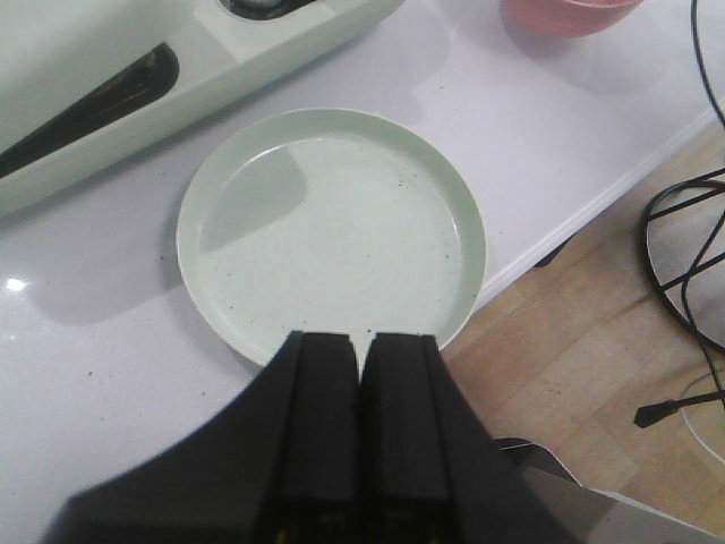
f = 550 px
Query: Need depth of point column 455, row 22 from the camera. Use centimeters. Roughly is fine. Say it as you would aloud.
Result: Forty-six centimetres
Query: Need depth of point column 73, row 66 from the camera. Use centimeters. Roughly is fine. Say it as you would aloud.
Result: Twenty-six centimetres
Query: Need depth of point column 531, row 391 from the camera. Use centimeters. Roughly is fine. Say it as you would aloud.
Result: One hundred fourteen centimetres
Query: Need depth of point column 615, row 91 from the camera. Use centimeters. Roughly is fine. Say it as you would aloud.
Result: Forty-five centimetres
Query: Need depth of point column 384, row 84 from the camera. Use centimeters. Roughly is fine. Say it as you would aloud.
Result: Forty-two centimetres
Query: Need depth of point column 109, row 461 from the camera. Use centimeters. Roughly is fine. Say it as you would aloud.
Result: Twenty-eight centimetres
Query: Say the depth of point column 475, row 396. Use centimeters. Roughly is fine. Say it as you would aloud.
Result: One hundred twelve centimetres
